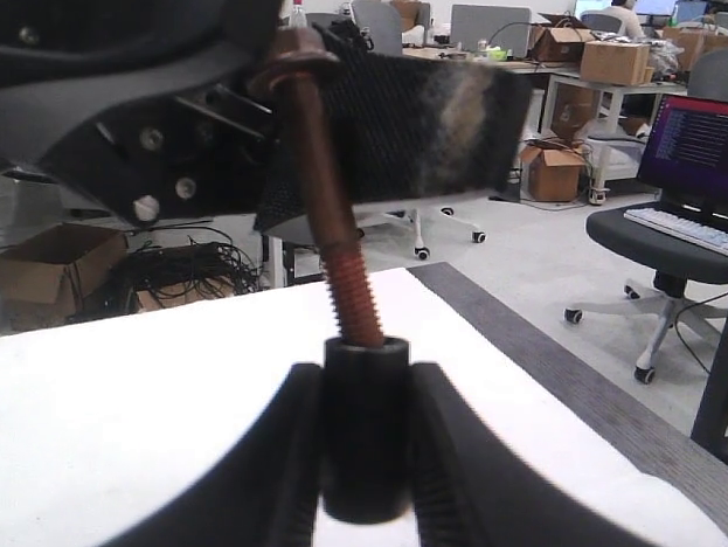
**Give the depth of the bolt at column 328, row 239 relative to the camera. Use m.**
0.113 m from the camera.

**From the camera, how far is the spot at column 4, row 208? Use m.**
That's 2.906 m.

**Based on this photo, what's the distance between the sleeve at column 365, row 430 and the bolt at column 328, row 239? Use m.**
Just about 0.037 m.

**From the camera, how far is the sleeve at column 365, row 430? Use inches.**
4.3 in, roughly.

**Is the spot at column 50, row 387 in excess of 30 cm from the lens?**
yes

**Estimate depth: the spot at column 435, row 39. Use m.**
It's 3.912 m away.

